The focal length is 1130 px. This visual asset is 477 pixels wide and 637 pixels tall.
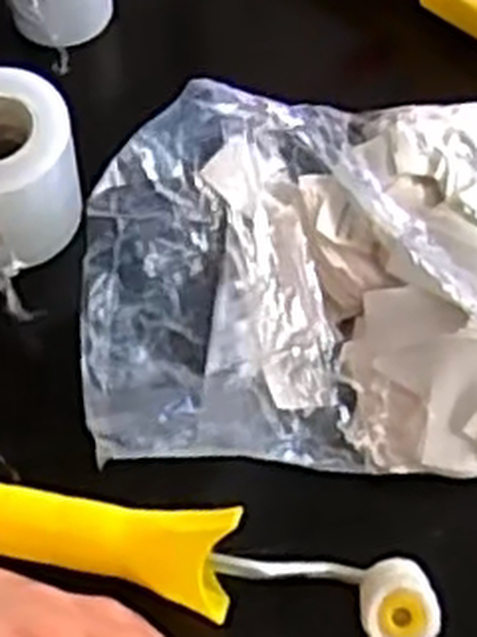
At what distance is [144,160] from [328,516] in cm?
16.4

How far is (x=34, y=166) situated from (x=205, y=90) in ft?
0.277

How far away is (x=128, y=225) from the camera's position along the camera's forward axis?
0.480m

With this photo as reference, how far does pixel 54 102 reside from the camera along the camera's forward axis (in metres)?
0.456

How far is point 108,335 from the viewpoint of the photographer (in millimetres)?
473

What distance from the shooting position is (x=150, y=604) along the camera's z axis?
0.420 m

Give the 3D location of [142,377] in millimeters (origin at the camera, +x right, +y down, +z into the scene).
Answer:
(-40, 23, 466)

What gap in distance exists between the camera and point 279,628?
1.393 ft

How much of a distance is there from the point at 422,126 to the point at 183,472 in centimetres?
18.3

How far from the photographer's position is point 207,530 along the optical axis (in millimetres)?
421

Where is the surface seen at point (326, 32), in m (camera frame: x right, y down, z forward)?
(0.052, -0.164, 0.637)

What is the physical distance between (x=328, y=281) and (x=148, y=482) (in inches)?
4.41

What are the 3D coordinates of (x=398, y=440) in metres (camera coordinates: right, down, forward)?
(0.060, 0.045, 0.442)

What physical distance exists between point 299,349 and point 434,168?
4.65 inches

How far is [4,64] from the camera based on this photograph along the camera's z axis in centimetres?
46.5

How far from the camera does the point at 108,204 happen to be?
18.77 inches

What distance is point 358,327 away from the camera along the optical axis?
47.8 centimetres

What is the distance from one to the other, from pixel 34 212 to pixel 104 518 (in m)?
0.125
